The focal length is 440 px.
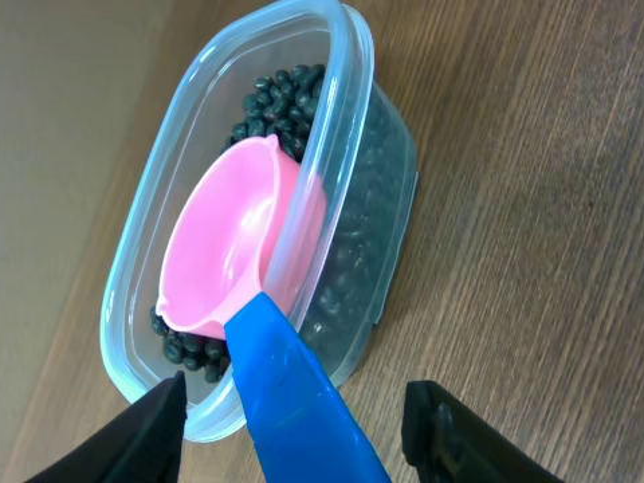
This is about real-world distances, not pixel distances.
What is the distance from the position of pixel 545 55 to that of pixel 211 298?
15.9 centimetres

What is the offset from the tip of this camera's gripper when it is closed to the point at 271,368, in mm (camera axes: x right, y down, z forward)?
(-7, -6, 3)

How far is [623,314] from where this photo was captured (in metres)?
0.129

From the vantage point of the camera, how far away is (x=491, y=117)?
177 mm

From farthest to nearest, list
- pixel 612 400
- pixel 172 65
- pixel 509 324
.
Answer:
1. pixel 172 65
2. pixel 509 324
3. pixel 612 400

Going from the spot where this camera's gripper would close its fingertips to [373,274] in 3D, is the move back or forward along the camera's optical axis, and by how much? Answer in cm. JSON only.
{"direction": "forward", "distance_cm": 7.2}

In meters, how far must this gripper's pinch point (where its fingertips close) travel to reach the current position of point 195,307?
0.079

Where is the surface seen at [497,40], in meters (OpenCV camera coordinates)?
(0.074, -0.085, 0.186)

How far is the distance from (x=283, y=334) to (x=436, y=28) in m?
0.178

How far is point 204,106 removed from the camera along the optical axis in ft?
0.677

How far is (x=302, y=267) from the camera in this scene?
0.399 ft

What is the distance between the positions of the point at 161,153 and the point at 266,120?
0.052 meters

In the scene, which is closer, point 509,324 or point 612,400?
point 612,400

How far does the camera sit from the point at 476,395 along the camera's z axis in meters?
0.149

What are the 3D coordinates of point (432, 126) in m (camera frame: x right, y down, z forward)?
(0.049, -0.051, 0.194)

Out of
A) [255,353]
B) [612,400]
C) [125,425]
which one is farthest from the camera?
[612,400]

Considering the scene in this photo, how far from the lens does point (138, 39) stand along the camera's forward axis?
18.39 inches

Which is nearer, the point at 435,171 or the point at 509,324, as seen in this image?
the point at 509,324

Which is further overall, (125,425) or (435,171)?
(435,171)

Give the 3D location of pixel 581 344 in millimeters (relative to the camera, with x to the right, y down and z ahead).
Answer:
(78, 31, 133)

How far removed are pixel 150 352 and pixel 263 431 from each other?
0.112 metres

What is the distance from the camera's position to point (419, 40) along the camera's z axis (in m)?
0.215

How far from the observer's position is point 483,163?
0.567 feet

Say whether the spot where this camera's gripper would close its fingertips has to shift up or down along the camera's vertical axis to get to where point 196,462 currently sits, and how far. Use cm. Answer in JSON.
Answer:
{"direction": "down", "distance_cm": 8.6}

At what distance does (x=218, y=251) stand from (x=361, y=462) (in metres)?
0.125

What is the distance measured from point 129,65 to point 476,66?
1.342 feet

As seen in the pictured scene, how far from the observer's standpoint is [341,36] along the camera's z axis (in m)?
0.133
